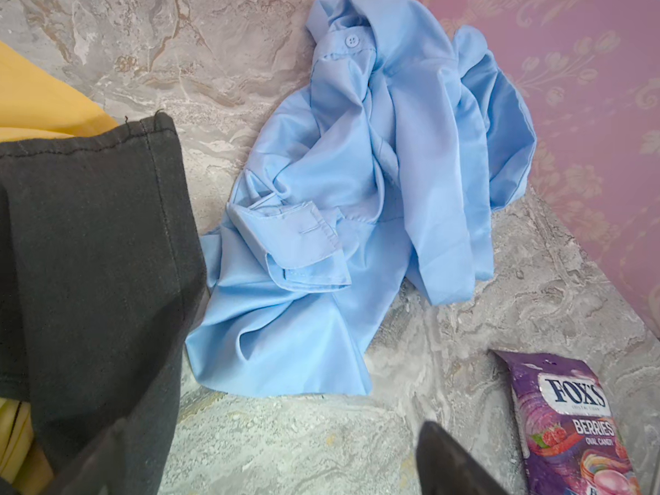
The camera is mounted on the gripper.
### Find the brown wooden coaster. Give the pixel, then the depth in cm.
I don't see the brown wooden coaster anywhere in the frame.

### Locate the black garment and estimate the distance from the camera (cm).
x=46, y=260, 16.4 centimeters

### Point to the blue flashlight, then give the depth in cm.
I can't see the blue flashlight here.

